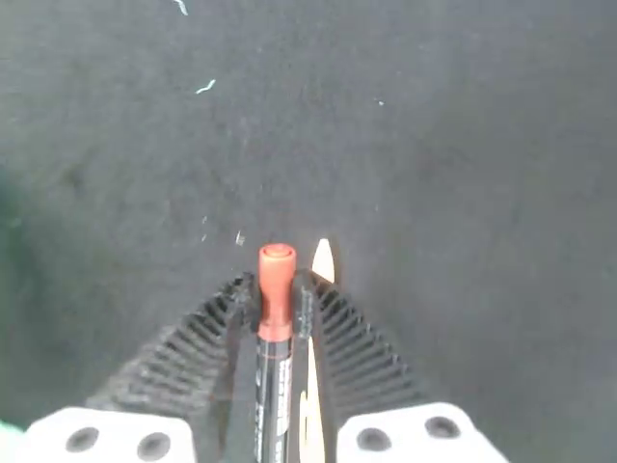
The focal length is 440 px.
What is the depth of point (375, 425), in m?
0.08
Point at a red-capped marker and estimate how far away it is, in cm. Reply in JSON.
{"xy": [276, 269], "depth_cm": 12.4}
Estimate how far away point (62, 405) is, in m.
0.23
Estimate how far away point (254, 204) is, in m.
0.21
